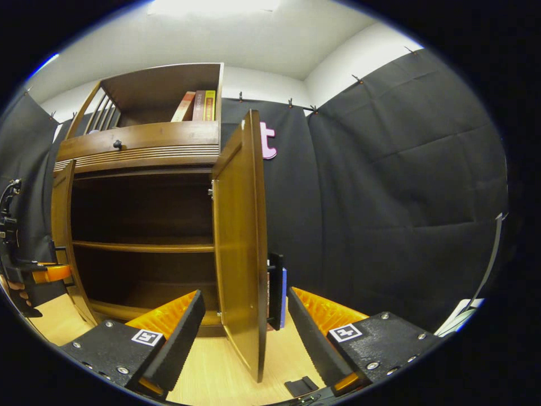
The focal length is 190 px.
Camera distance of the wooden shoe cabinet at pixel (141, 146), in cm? 38.2 cm
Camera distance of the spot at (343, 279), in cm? 90.9 cm
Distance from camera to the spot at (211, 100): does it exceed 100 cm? no
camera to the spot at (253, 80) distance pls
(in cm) 200.5 cm
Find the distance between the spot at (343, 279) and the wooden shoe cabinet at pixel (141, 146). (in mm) 1168 mm
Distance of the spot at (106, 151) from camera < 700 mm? yes
